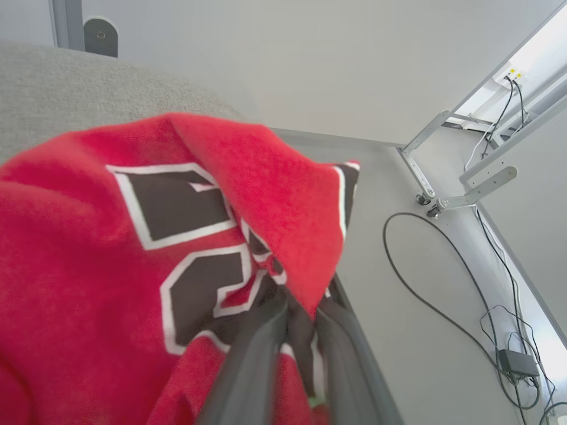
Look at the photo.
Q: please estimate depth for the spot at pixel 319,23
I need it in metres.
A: about 0.51 metres
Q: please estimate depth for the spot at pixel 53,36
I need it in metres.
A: about 0.37 metres
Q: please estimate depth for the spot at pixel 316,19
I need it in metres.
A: about 0.50 metres
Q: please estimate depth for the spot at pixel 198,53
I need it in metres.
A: about 0.47 metres
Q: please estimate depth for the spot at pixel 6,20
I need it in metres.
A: about 0.33 metres
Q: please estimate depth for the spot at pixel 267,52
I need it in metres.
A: about 0.52 metres
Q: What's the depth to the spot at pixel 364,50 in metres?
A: about 0.59 metres
